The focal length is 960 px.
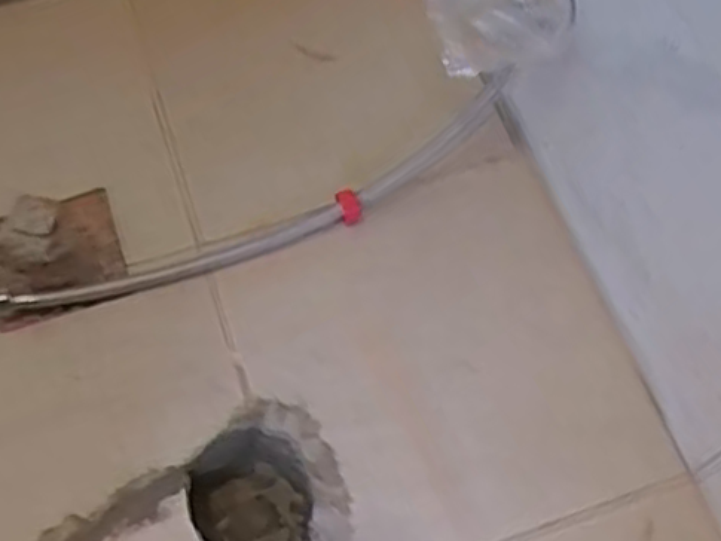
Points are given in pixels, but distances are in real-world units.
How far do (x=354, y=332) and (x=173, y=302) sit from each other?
147 mm

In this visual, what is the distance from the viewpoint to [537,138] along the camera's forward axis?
736 mm

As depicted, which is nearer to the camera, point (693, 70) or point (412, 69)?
point (693, 70)

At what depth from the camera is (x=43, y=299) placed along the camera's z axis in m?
0.761

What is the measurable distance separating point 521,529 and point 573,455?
0.067 m

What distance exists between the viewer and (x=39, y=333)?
30.25 inches

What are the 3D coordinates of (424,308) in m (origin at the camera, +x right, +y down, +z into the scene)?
(0.052, 0.031, 0.771)

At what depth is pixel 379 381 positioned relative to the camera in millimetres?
744

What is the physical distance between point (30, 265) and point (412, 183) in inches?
12.27

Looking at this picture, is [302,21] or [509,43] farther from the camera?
[302,21]

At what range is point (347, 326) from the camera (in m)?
0.760

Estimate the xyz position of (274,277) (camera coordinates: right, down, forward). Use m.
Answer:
(-0.070, 0.005, 0.772)

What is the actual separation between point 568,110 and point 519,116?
2.72 inches

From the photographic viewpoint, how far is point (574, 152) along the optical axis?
688mm

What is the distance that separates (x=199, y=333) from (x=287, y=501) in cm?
15.0

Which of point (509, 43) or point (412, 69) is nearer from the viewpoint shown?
point (509, 43)

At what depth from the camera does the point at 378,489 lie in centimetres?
70.1

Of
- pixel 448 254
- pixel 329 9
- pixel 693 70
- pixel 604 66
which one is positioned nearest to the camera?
pixel 693 70

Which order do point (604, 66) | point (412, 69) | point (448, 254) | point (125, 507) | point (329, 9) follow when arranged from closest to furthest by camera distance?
point (604, 66) < point (125, 507) < point (448, 254) < point (329, 9) < point (412, 69)

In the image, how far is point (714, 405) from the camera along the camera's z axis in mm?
620

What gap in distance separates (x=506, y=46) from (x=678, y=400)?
0.274 m

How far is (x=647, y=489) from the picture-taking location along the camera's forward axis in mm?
684

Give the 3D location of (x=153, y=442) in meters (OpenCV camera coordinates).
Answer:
(-0.156, 0.130, 0.723)
